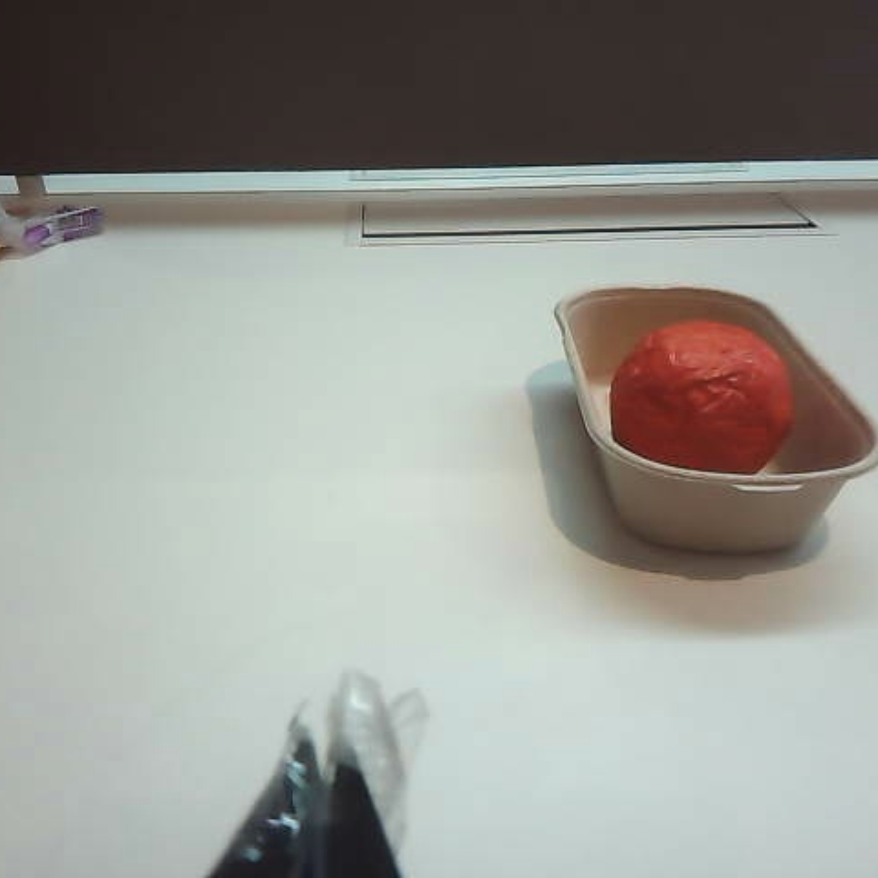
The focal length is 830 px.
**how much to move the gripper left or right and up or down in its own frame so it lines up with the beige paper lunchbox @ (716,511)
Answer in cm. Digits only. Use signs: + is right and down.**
(12.8, 9.9)

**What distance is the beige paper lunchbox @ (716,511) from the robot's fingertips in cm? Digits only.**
26.0

